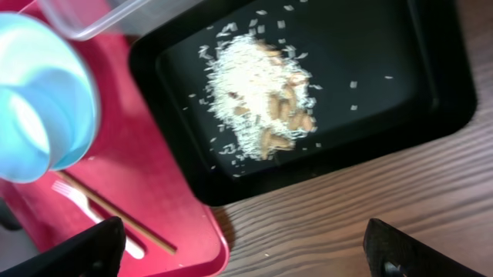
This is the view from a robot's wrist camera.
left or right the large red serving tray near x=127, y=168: Left
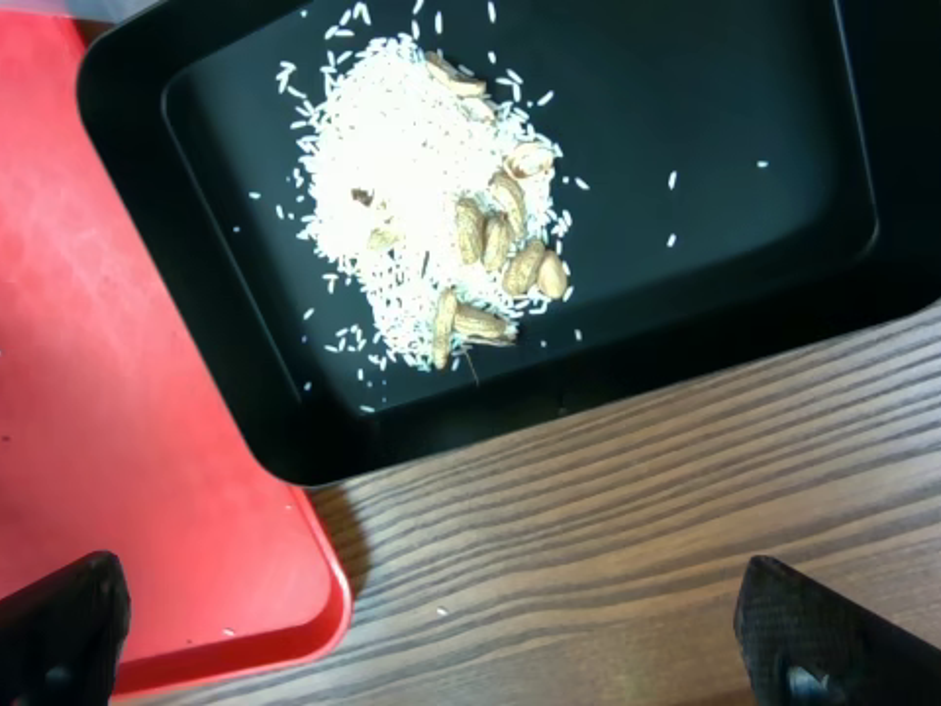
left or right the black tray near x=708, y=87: Right
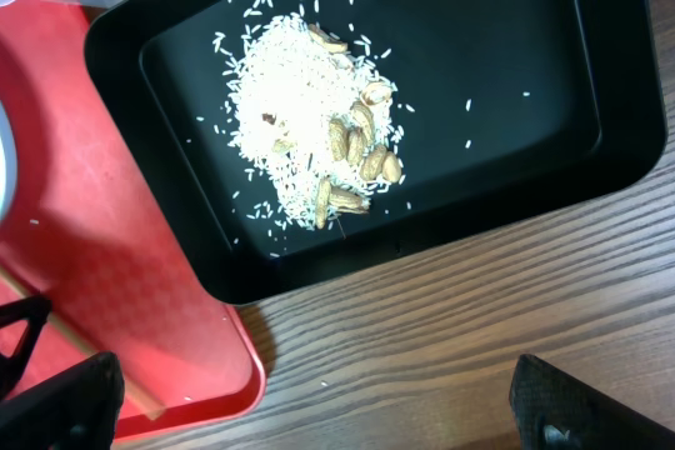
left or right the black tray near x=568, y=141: Right
